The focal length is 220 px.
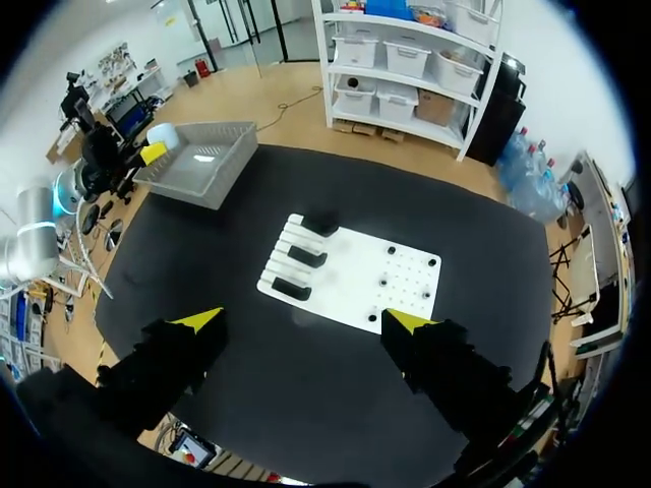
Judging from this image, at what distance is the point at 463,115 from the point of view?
1.34 meters

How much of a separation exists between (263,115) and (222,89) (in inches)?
55.26

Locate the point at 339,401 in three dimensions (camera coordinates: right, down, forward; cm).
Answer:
(4.2, 25.7, 26.3)

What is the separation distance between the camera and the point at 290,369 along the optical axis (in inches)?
11.64

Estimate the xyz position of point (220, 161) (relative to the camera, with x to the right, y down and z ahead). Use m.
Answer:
(-0.253, -0.209, 0.526)

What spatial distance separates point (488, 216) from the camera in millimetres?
368

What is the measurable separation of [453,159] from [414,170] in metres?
0.44

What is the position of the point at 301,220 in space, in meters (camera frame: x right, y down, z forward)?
(-0.019, -0.030, 0.377)

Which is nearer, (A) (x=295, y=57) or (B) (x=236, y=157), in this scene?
(B) (x=236, y=157)

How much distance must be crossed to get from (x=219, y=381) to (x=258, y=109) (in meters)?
2.38

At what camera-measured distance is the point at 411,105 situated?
121.1 centimetres

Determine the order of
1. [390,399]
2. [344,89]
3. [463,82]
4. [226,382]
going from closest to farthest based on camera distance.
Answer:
[390,399], [226,382], [463,82], [344,89]

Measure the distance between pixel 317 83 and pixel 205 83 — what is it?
225.9 centimetres

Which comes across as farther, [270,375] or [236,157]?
[236,157]

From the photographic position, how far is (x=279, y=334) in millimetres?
323

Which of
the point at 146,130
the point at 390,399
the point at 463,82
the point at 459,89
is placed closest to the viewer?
the point at 390,399

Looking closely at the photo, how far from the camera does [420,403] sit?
0.785 feet

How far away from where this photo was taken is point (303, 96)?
2.00m

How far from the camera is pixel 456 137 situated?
1.30 metres

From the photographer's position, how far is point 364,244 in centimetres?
36.9

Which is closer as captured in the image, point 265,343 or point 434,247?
point 265,343

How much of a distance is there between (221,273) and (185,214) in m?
0.20

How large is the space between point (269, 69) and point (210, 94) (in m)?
0.99
